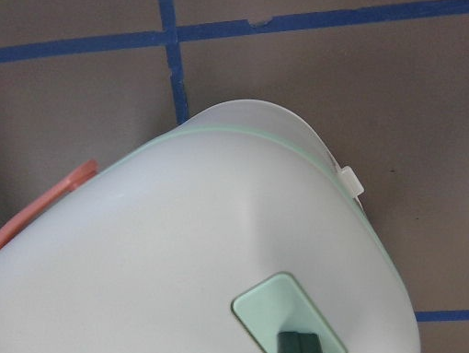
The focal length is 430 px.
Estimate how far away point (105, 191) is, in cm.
15.1
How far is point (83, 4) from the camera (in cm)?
28.7
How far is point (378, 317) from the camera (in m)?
0.16
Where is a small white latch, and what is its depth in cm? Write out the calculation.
Location: (359, 188)
Endpoints: (342, 169), (359, 194)
Span in pixels = √((359 − 342)² + (194 − 169)²) = 30 px
Real span ≈ 1.8 cm
Depth = focal length × real span / span in pixels = 430 × 1.8 / 30 = 25.8 cm
